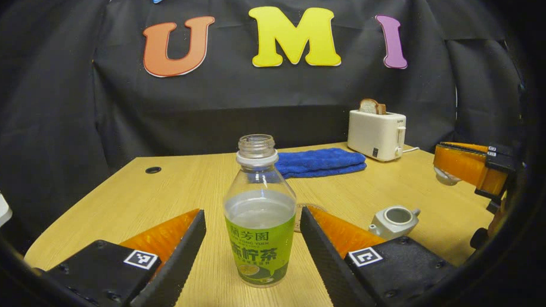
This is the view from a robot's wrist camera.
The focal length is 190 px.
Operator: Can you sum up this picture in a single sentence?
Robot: A clear plastic bottle with a green label stands between two gripper fingers on a wooden table, with a blue towel and a toaster behind it.
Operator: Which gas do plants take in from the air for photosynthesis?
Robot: Carbon dioxide
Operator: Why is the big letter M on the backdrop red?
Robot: It isn't red; it's yellow.
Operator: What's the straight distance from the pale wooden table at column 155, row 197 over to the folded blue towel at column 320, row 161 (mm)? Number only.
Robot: 405
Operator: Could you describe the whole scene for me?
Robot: A light wooden table stands in front of a dark cloth backdrop decorated with colourful letters. On it are an uncapped bottle with some liquid inside, a blue towel, a white toaster holding bread and a small white teapot without a lid. Black and orange gripper parts reach in from the sides.
